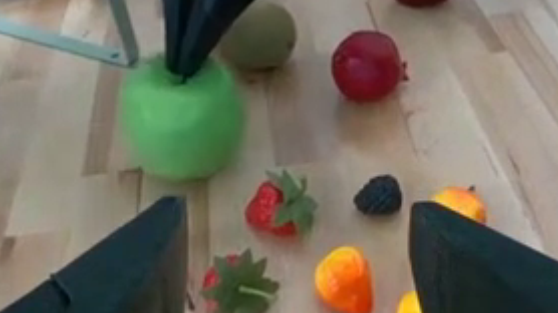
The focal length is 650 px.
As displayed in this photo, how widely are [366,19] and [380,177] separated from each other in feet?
0.622

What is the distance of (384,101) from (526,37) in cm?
12.5

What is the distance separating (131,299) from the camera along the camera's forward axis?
0.235 ft

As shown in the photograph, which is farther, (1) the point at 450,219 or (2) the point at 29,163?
(2) the point at 29,163

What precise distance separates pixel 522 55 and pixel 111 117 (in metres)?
0.300

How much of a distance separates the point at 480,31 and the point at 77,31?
13.38 inches

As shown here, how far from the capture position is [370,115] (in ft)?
1.450

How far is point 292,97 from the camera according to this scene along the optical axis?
46.6cm

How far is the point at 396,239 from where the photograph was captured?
367mm

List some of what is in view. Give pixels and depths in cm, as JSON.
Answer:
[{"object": "dark berry", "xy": [376, 197], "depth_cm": 37.0}]

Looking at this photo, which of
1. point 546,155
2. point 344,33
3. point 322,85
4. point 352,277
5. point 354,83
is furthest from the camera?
point 344,33

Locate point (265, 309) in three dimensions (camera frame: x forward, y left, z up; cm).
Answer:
(33.9, 0.7, -7.8)

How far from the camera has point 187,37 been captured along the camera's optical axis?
36.9 centimetres

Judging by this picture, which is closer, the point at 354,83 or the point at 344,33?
the point at 354,83

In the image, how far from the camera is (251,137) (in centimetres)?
44.1

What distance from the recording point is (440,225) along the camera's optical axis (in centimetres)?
9.7

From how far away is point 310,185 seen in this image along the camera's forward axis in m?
0.403

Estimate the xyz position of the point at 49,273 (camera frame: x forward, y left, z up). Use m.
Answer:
(0.377, 0.135, -0.068)
